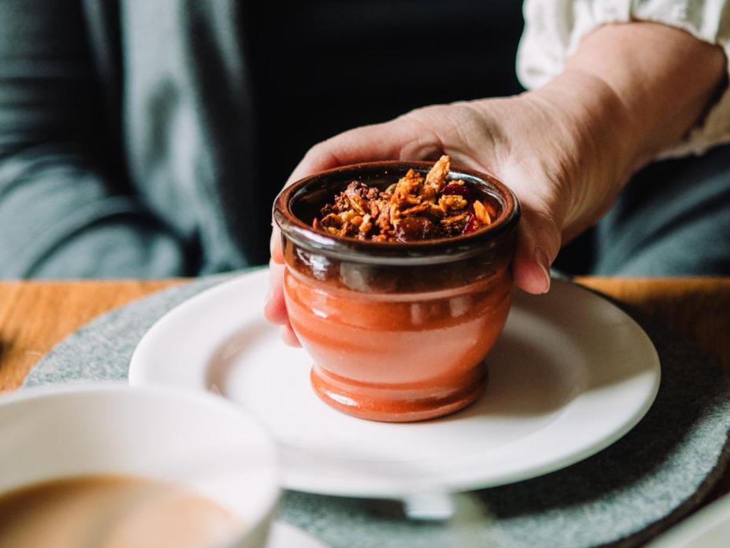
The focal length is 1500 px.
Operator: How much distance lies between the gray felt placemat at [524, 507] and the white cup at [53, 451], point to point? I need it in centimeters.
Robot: 16.7 centimeters
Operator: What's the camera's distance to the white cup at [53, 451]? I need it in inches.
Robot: 17.9 inches
